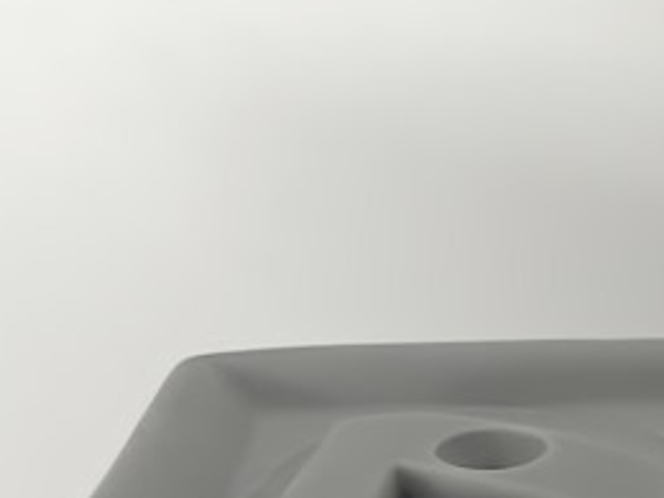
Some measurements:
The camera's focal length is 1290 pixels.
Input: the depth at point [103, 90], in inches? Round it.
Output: Its depth is about 9 inches.
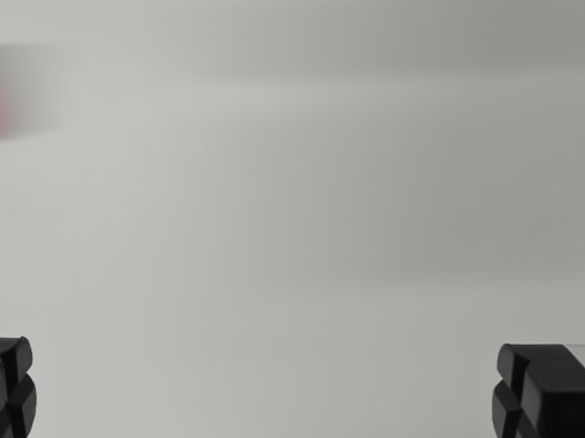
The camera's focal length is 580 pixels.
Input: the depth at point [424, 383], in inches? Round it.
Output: Its depth is about 18 inches.
